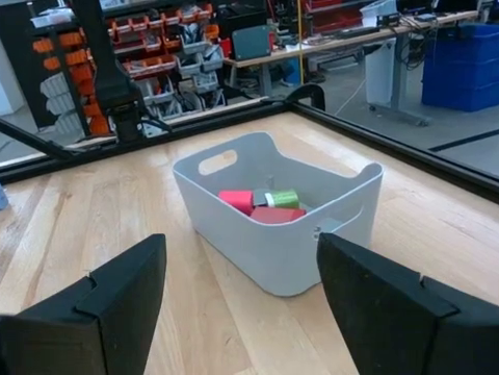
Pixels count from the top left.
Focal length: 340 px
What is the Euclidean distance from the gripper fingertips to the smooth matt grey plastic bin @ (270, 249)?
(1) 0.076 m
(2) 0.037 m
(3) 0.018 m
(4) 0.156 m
(4) 0.156 m
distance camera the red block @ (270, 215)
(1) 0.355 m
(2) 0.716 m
(1) 0.355 m
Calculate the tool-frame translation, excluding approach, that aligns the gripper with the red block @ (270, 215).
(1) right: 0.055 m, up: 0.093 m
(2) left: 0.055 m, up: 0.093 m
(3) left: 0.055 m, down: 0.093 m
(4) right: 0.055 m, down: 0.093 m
(4) right: 0.055 m, down: 0.093 m
